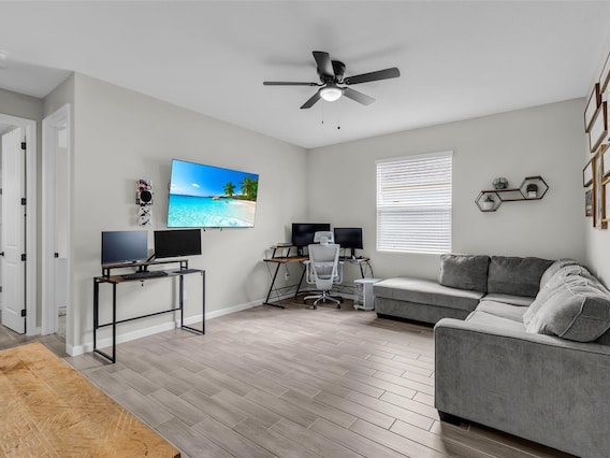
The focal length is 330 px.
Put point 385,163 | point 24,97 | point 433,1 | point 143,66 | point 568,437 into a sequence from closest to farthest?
point 568,437 < point 433,1 < point 143,66 < point 24,97 < point 385,163

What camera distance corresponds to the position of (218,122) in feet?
15.4

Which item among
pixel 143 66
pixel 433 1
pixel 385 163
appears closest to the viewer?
pixel 433 1

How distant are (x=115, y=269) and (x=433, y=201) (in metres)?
4.34

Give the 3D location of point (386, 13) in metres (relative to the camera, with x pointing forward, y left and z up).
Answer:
(2.38, -0.59, 1.56)

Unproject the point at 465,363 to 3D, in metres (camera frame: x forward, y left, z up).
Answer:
(2.07, -1.02, -0.85)

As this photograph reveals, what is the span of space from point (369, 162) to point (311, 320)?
2834 millimetres

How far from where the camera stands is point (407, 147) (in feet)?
17.0

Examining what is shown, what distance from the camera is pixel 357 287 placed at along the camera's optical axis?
508 cm

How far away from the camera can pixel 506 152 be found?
434cm

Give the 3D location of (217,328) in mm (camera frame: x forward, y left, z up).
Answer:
(4124, 1102, -1252)

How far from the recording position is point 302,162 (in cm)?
633

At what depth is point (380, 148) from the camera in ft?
18.0

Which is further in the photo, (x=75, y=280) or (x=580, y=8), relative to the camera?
(x=75, y=280)

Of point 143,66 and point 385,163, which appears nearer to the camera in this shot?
point 143,66

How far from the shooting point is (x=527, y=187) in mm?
4136

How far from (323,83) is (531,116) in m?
2.89

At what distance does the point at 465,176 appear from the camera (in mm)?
4665

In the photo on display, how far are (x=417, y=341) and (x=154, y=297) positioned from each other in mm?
3100

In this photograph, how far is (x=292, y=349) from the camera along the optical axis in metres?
3.43

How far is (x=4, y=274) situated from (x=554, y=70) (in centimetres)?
669

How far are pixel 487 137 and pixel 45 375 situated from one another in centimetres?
508
